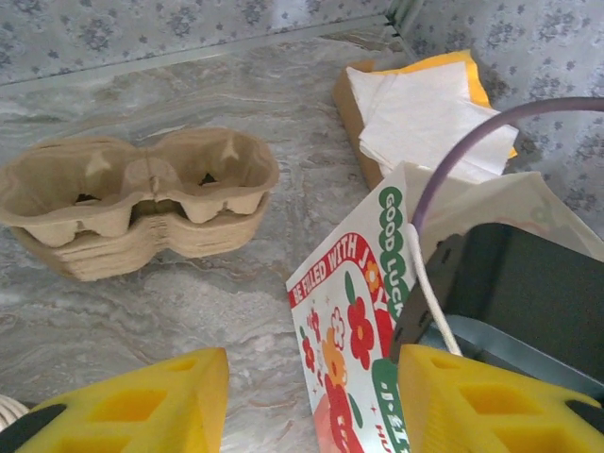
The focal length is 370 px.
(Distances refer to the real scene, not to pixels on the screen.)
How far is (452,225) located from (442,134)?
35.9 cm

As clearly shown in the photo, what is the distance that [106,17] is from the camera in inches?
18.61

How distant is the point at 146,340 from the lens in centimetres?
39.2

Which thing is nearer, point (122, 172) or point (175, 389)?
point (175, 389)

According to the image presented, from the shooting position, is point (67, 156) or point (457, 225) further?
point (67, 156)

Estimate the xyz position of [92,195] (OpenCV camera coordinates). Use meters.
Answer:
(-0.188, -0.027, 0.323)

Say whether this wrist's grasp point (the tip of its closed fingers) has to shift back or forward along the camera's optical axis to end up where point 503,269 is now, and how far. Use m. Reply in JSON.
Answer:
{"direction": "forward", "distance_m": 0.018}

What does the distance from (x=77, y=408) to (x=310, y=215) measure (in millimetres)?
438

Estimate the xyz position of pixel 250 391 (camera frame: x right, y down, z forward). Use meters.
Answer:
(-0.060, 0.177, 0.397)

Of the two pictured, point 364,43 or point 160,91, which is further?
point 364,43

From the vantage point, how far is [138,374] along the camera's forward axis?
75mm

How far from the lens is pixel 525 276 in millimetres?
110

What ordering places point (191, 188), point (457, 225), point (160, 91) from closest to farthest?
1. point (457, 225)
2. point (191, 188)
3. point (160, 91)

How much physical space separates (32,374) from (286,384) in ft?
0.83

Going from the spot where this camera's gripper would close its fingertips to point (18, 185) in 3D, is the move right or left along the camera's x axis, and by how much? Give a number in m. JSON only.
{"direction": "left", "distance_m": 0.217}

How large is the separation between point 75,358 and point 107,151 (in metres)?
0.21

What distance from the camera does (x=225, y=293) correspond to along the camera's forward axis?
0.43 metres

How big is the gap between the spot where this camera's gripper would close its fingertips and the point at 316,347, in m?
0.28

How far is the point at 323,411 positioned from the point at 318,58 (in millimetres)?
525

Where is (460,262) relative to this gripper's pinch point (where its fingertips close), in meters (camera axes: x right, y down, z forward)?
(0.049, -0.023, 0.027)

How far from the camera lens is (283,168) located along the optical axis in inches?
20.26

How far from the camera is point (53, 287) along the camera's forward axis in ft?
1.28

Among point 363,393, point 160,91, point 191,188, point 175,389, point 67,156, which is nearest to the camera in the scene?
point 175,389

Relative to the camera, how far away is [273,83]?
57.0 centimetres

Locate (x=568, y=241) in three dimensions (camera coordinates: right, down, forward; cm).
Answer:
(16.0, 0.9, 22.3)

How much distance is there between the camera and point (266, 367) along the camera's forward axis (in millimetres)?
409

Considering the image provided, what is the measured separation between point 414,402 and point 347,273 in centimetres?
19.1
